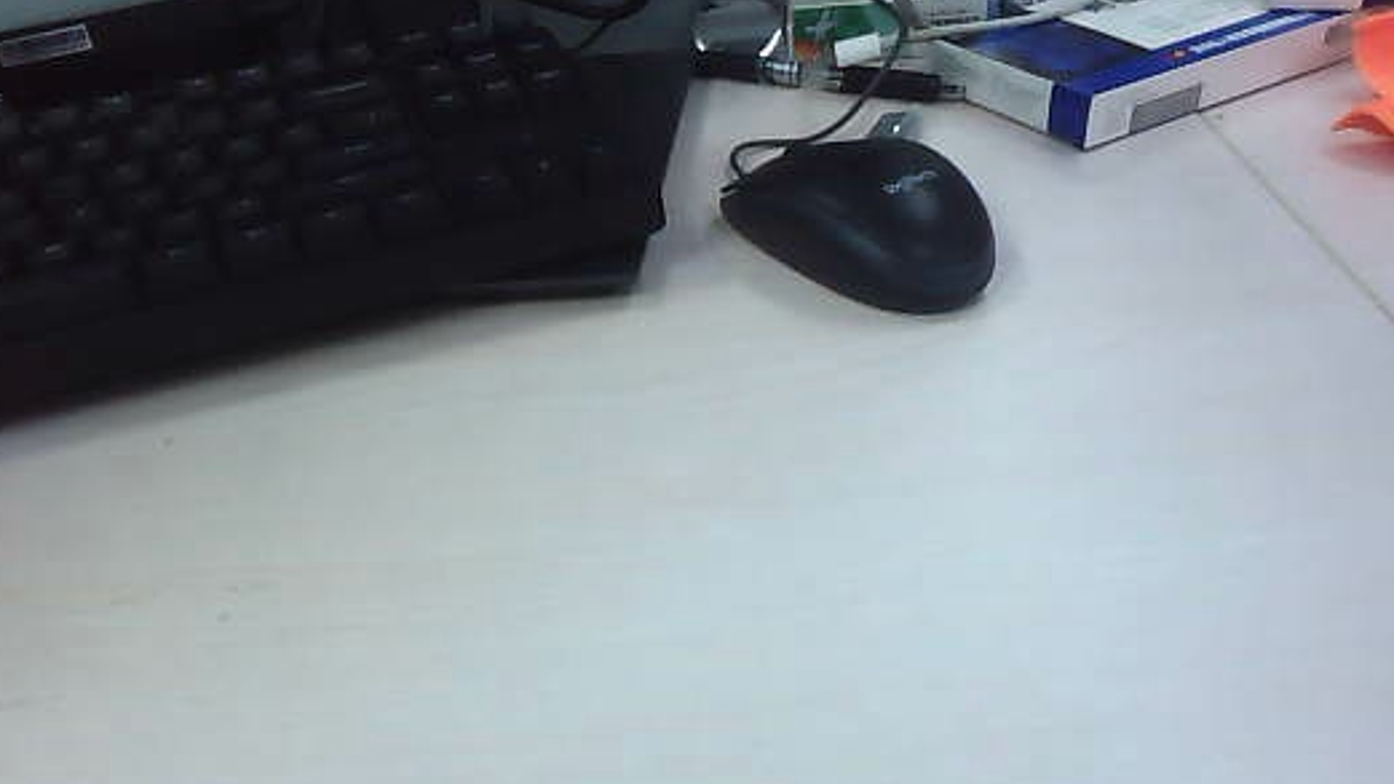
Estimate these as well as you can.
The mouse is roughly six centimetres across.
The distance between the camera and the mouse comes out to thirty-nine centimetres.
